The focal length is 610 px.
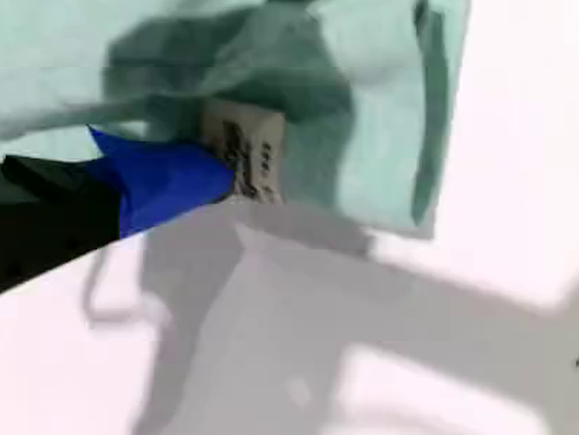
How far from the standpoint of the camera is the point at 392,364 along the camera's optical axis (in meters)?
0.105

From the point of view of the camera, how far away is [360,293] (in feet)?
0.345

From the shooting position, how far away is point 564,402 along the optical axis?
0.297ft

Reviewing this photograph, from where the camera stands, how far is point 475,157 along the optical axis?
0.089m

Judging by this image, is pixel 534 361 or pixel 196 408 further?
pixel 196 408

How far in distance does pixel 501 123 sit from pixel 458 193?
0.042 ft

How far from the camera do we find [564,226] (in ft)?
0.278

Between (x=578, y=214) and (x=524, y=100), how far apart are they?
1.8 cm

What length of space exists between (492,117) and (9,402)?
163mm

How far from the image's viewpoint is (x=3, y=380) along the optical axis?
0.181 metres

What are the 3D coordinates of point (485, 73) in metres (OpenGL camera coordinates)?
(0.027, 0.022, -0.086)

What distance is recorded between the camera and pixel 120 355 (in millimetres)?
147

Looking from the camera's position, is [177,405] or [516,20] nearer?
[516,20]

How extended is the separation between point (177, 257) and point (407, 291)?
0.052 m

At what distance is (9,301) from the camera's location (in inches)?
6.75

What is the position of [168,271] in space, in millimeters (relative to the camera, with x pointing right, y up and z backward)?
(-26, -13, -131)

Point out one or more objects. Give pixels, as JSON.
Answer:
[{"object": "tshirt", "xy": [388, 33]}, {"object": "small white label", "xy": [246, 147]}]

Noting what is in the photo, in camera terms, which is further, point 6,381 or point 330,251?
point 6,381
